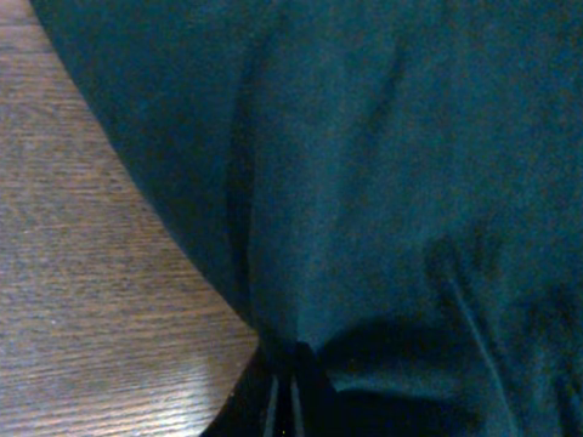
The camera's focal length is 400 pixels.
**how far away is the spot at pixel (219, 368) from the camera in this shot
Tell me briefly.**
10.7 cm.

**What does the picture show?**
A dark teal cloth lies in folds over a brown wood-grain surface, with the dark tips of what looks like a gripper at the bottom edge.

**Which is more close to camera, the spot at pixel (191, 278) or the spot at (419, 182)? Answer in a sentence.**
That's the spot at pixel (191, 278).

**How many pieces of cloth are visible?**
There is one piece of cloth.

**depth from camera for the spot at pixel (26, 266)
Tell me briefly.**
Close to 9.3 cm.

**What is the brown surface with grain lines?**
A wooden surface.

